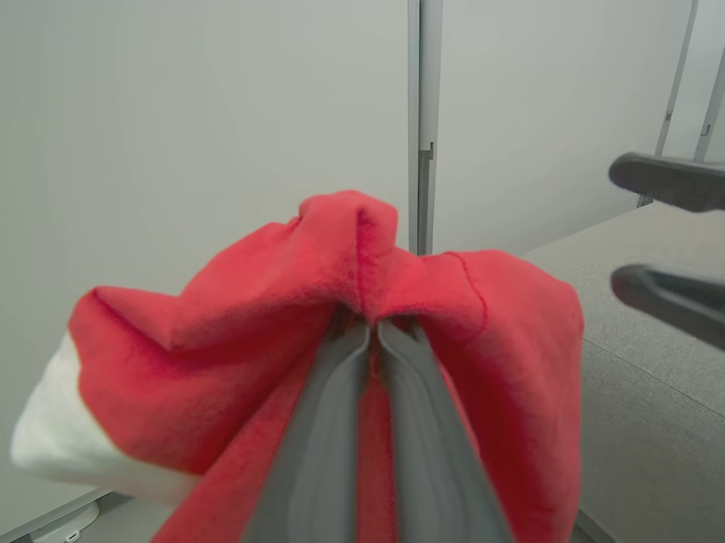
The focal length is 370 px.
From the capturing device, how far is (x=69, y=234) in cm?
45.7

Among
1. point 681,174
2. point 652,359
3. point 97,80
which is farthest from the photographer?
point 97,80

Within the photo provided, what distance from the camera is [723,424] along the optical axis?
0.31m

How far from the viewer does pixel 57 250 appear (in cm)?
45.7

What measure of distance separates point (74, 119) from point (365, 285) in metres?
0.50

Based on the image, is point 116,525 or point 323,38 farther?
point 116,525

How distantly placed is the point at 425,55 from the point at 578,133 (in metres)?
0.58

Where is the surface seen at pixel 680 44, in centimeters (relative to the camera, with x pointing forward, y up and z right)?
(106.1, 73.0, 101.6)

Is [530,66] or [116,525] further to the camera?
[530,66]

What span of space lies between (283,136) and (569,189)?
880 millimetres

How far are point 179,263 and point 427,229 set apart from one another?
1.616ft

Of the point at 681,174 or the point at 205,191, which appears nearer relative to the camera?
the point at 681,174

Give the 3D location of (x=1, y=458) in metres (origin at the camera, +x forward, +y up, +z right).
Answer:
(0.505, -0.257, -0.492)

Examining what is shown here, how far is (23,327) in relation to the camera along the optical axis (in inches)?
18.34

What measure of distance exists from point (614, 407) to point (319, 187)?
19.98 inches

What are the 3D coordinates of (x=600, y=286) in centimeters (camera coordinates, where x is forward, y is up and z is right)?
(47.8, -2.0, 32.1)

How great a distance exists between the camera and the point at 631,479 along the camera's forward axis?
0.38 meters

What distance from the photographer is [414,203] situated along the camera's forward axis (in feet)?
2.48

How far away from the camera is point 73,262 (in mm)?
471

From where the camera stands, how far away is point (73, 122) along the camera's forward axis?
41.8 cm

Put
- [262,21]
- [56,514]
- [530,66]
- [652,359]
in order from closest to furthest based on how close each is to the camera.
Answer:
[652,359], [262,21], [56,514], [530,66]

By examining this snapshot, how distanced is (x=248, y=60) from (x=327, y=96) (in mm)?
126

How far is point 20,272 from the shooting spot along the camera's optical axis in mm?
444
